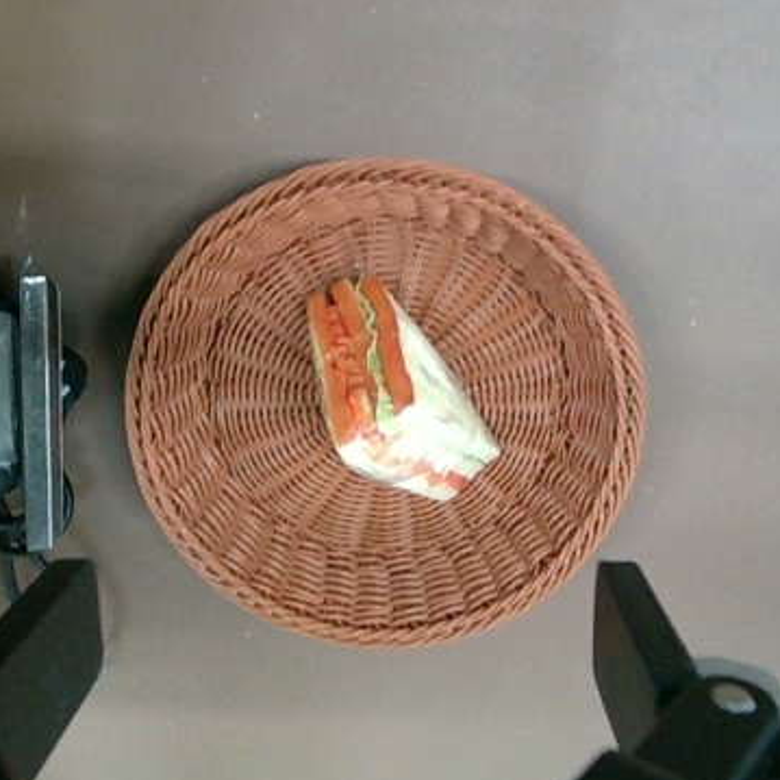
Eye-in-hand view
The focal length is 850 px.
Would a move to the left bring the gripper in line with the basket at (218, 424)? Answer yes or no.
yes
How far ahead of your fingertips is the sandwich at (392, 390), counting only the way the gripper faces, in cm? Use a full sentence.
In the pointing direction, the distance still to close between the jaws and the sandwich at (392, 390) is 24.1 cm.
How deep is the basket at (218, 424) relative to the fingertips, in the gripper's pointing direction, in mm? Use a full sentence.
The approach depth from the fingertips to the basket at (218, 424) is about 348 mm.
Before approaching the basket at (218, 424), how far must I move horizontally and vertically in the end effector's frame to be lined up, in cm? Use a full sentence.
Aligning the claw with the basket at (218, 424) in the gripper's frame takes 10.8 cm left and 8.1 cm down.
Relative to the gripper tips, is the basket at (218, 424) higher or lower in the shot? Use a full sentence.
In the shot, the basket at (218, 424) appears higher than the gripper tips.
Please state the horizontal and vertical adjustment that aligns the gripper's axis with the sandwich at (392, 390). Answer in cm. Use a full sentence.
The sideways and vertical offset from the gripper's axis to the sandwich at (392, 390) is 0.2 cm right and 3.0 cm down.
